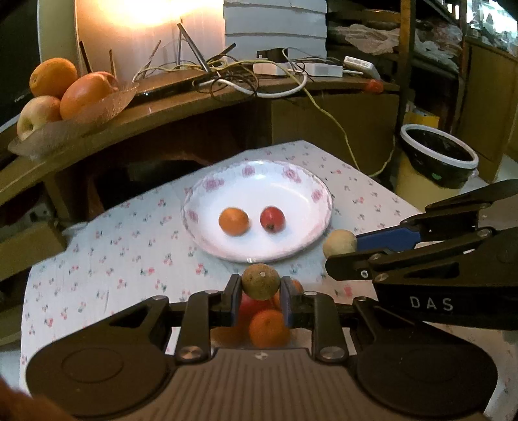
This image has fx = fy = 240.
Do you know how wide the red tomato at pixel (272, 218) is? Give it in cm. 2.9 cm or so.
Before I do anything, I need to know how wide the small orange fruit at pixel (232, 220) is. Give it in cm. About 3.5 cm, judging by the image.
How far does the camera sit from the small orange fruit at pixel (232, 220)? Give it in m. It's roughly 0.272 m from the lens.
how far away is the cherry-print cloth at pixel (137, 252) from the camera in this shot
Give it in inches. Roughly 11.1 in.
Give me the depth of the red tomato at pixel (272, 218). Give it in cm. Around 27.3 cm.
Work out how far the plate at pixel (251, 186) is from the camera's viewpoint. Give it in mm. 349 mm from the camera.
